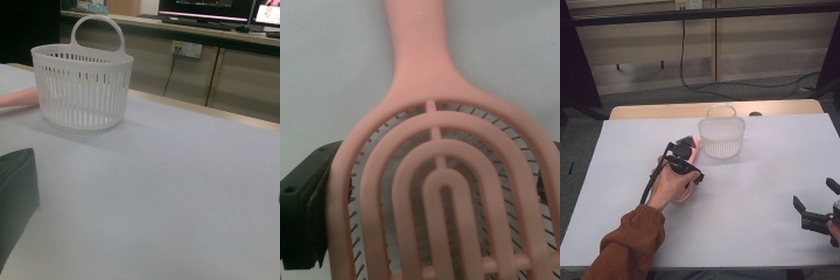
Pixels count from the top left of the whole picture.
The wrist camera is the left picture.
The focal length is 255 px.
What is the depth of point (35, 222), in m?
0.202
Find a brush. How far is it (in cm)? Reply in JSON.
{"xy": [0, 101], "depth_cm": 35.2}
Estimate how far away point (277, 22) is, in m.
1.480
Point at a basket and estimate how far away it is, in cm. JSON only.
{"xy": [82, 88], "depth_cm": 30.9}
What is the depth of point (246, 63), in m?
1.373
